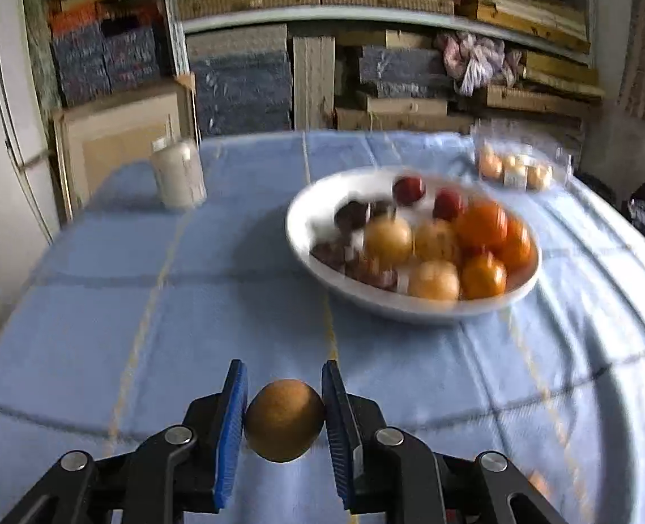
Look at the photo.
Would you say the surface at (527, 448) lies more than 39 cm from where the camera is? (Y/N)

N

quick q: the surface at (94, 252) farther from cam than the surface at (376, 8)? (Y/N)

N

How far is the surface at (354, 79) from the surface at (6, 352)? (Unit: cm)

roughly 142.4 cm

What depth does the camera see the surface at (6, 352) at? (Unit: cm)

roughly 21.3 cm

